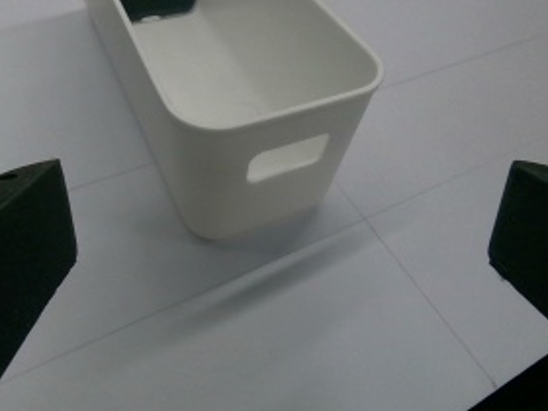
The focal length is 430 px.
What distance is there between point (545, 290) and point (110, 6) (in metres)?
0.220

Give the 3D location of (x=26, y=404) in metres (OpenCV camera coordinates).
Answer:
(-0.107, 0.086, 0.176)

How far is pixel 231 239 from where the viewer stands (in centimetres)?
23.7

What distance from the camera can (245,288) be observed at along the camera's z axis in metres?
0.220

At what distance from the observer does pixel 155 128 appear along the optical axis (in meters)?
0.205

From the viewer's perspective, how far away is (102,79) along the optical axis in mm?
303

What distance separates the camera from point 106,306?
206 millimetres

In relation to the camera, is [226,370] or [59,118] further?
[59,118]

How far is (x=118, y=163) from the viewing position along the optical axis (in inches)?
10.21

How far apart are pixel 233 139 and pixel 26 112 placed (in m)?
0.193

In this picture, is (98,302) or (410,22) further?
(410,22)

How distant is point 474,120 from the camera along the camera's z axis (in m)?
0.319

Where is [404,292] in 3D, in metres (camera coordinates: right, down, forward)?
(0.069, 0.047, 0.230)

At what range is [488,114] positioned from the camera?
1.066ft

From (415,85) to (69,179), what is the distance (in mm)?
261

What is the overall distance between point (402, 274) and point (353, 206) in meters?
0.050

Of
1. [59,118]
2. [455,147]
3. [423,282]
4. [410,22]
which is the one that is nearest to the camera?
[423,282]

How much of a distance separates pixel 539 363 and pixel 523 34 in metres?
0.310

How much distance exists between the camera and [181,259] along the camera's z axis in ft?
0.742

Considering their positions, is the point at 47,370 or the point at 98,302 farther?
the point at 98,302

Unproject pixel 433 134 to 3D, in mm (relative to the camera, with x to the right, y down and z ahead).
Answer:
(112, -50, 306)

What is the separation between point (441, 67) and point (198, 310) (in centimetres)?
28.0

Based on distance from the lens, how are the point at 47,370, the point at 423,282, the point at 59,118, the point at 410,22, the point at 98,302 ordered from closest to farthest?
the point at 47,370 → the point at 98,302 → the point at 423,282 → the point at 59,118 → the point at 410,22
